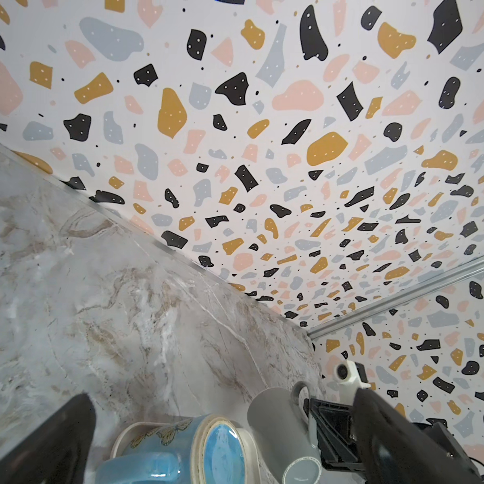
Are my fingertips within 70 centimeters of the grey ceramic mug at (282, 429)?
yes
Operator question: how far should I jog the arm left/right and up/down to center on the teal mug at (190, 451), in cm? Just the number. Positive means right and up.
(-2.9, -17.3)
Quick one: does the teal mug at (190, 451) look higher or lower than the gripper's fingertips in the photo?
lower
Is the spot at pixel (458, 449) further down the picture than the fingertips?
yes
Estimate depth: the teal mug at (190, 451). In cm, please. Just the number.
24.8
